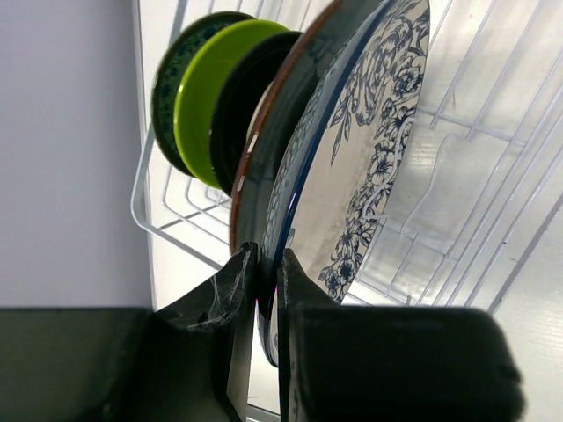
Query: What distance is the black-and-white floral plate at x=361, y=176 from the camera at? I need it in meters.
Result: Around 0.22 m
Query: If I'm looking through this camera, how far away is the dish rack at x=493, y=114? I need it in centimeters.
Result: Around 29 cm
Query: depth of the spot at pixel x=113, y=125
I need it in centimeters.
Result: Around 47 cm
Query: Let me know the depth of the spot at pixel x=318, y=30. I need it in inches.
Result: Around 6 in
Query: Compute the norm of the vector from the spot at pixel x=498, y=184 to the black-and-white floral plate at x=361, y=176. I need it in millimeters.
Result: Around 159 mm
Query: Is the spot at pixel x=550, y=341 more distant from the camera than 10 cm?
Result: Yes
